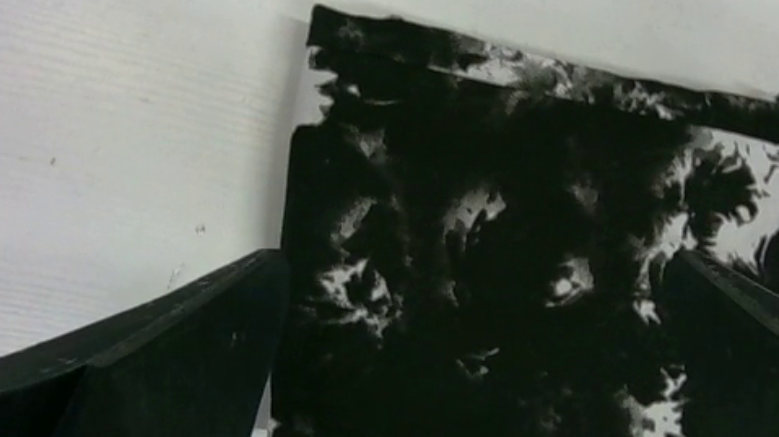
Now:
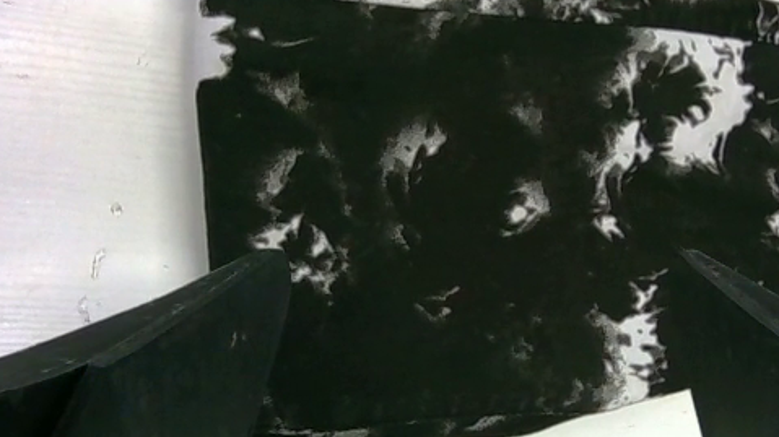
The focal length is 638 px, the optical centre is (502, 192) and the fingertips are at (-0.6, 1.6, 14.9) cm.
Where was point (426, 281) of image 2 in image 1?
[470, 339]
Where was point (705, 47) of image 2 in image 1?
[758, 152]
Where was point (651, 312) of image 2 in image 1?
[678, 401]
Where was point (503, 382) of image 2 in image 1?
out of view
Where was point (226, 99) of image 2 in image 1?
[318, 145]
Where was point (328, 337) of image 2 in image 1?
[372, 379]
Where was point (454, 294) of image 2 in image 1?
[493, 356]
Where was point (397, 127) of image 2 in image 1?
[463, 190]
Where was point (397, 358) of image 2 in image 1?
[433, 409]
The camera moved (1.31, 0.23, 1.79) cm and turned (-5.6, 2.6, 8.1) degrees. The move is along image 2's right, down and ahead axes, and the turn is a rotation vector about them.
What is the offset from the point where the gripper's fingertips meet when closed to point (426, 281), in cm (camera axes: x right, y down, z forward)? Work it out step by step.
Match in image 1: (470, 339)
Lens distortion: small
Corrected for the turn = (470, 339) rotated by (5.6, -2.6, -8.1) degrees = (458, 280)
Disparity in x = 458 - 426 = 32 px
Pixels from centre = 458 - 502 = -44 px
Depth = (focal length × move right - pixels from centre × move ahead) / disparity = (638 × 1.31 - (-44) × 1.79) / 32 = (835.78 - (-78.76)) / 32 = 914.54 / 32 = 28.6 cm
Right of the camera = (x - centre x) × depth / focal length = (426 - 502) × 28.6 / 638 = -3.4 cm
Down from the camera = (y - centre y) × depth / focal length = (281 - 192) × 28.6 / 638 = 4.0 cm
From the fingertips = (right, down, depth) - fingertips = (-3.4, 4.0, 28.6) - (-0.6, 1.6, 14.9) = (-2.8, 2.4, 13.7) cm
Would closing now pinch that exact spot? no
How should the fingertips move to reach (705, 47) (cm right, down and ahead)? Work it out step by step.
Match in image 1: (758, 152)
Lens distortion: small, but the point shifts too little to triangulate reliably
Depth by eye ≈ 36.2 cm
Right of the camera = (x - centre x) × depth / focal length = (705 - 502) × 36.2 / 638 = 11.5 cm
Down from the camera = (y - centre y) × depth / focal length = (47 - 192) × 36.2 / 638 = -8.2 cm
From the fingertips = (right, down, depth) - fingertips = (11.5, -8.2, 36.2) - (-0.6, 1.6, 14.9) = (12.1, -9.8, 21.3) cm
Would closing now pinch that exact spot? no
